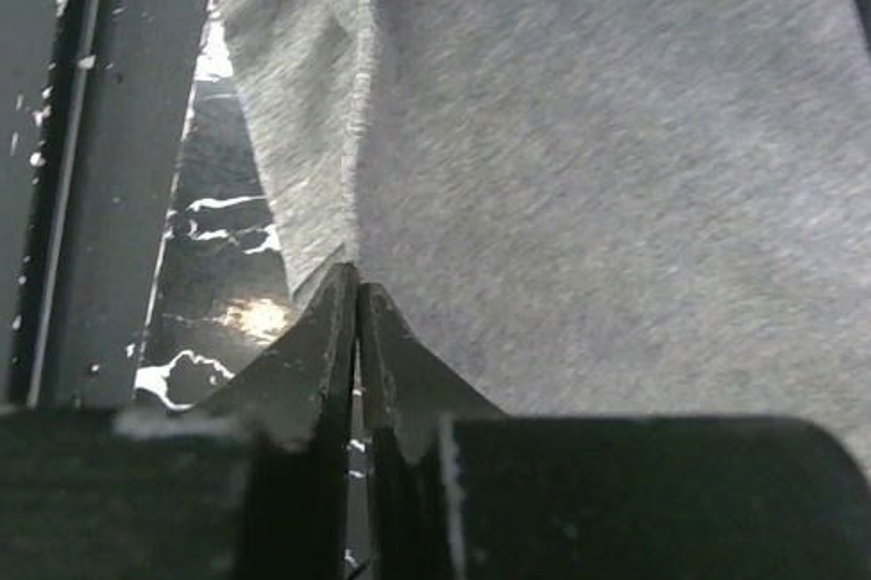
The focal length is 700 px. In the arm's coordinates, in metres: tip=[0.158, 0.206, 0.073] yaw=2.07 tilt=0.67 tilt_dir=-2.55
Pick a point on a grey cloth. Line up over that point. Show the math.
Grey cloth: at (576, 101)
Spot straight below the gripper: (371, 235)
Offset right in the image: about 0.057 m
Offset up in the image: about 0.037 m
Image right, in the arm's axes = (cos(yaw), sin(yaw)) = (cos(2.07), sin(2.07)) = (-0.479, 0.878)
Image up, in the arm's axes = (-sin(yaw), cos(yaw)) = (-0.878, -0.479)
Move = offset right * image right + offset up * image up = 0.057 * (-0.479, 0.878) + 0.037 * (-0.878, -0.479) = (-0.060, 0.032) m
New position = tip + move = (0.158, 0.206) + (-0.060, 0.032) = (0.098, 0.238) m
Distance to move = sqrt((-0.060)^2 + 0.032^2) = 0.068 m
Lined up before the move (within 0.02 m)? 0.068 >= 0.02, so no
